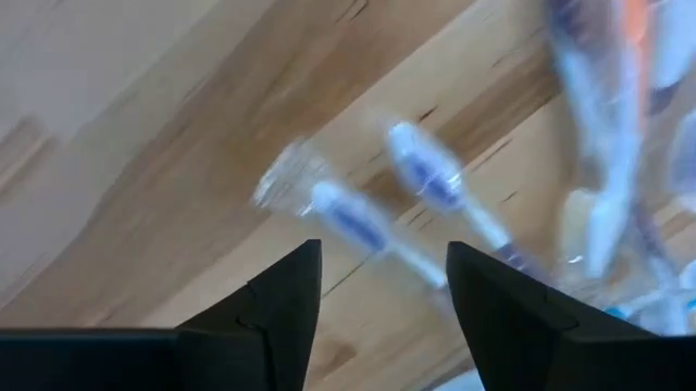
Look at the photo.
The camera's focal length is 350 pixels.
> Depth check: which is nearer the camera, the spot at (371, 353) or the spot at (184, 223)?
spot at (184, 223)
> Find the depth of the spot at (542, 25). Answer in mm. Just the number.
104
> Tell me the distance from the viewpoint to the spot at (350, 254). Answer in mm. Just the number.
124
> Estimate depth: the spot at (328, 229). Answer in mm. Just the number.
118
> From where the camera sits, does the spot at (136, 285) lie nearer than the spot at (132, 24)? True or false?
False.
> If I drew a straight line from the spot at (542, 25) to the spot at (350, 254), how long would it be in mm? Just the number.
94
